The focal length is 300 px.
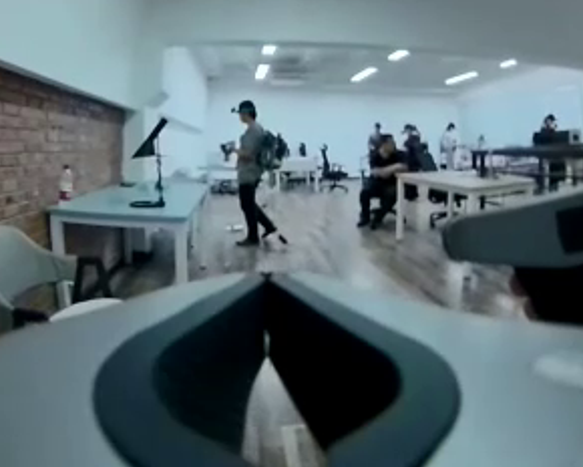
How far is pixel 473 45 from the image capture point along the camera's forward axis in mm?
2790

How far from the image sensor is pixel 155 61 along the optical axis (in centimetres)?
224.9

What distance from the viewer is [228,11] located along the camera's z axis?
2250 mm

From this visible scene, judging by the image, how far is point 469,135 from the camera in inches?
212.77

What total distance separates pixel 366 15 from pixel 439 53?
0.991 meters

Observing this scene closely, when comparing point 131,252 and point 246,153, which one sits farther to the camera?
point 246,153

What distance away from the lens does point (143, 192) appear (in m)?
2.051

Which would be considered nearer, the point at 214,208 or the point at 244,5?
the point at 244,5

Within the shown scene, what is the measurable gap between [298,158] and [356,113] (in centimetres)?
133.8

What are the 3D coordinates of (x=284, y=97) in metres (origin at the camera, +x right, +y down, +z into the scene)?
(-0.089, -2.297, 4.824)

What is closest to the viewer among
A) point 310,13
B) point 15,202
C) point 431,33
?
point 15,202

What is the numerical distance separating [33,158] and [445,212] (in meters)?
4.437

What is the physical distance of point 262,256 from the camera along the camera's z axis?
3.085m

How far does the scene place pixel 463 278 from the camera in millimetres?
2500

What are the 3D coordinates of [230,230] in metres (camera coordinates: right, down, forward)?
(-0.772, -0.021, 3.883)

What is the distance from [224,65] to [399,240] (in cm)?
379.5

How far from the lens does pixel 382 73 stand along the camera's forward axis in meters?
4.868

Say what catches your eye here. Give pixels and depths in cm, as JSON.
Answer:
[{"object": "chair", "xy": [23, 270], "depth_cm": 96.1}]
